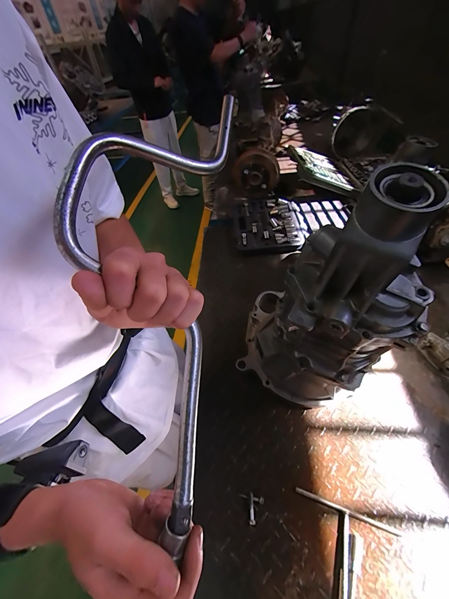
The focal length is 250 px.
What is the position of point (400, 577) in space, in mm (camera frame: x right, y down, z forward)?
(312, 491, 434)

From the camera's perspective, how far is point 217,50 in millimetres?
1850

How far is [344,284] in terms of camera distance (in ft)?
1.030

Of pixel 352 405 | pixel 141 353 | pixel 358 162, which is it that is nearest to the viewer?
pixel 141 353

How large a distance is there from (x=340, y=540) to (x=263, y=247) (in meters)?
0.885

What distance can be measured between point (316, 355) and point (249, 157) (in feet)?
3.716

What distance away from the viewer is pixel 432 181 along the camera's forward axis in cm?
24.4

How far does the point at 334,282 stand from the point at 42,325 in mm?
332

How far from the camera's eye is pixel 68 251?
15.8cm

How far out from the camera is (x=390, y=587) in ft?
1.406

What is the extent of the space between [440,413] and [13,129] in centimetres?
89.6

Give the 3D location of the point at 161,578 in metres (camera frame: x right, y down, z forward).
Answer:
(-0.040, 0.177, 0.156)

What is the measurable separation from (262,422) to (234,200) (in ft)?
3.730

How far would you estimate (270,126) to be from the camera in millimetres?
1565

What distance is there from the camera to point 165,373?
0.452m

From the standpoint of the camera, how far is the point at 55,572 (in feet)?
3.183

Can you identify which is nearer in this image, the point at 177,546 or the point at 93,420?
the point at 177,546

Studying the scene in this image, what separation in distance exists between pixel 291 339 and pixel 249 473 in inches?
13.09

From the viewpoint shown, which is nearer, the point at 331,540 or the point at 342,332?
the point at 342,332

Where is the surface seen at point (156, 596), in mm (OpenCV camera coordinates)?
(-44, 192, 159)

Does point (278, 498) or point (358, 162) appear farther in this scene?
point (358, 162)

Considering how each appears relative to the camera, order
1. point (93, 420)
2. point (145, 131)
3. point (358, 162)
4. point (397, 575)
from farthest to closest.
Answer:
point (145, 131), point (358, 162), point (397, 575), point (93, 420)

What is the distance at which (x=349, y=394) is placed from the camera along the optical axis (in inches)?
24.87
